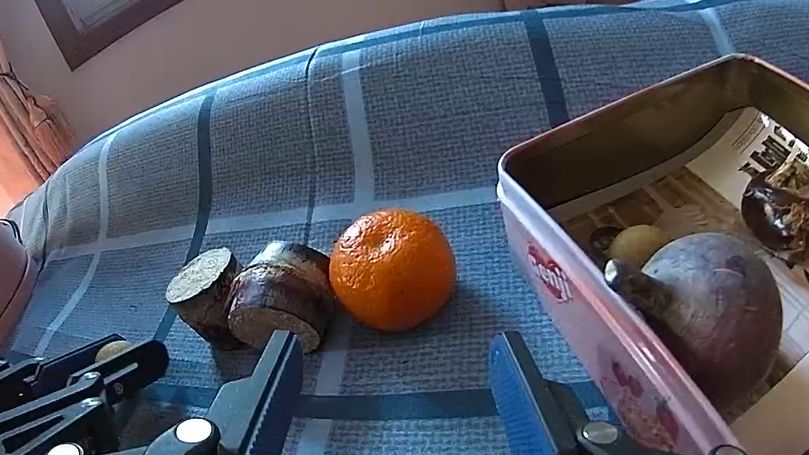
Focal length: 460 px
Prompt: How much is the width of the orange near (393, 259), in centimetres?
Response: 4.5

